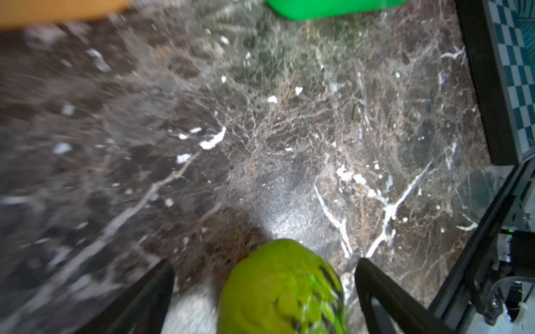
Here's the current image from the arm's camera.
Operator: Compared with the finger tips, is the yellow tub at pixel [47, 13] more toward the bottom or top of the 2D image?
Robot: top
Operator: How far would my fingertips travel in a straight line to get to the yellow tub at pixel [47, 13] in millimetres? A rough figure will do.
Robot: 157
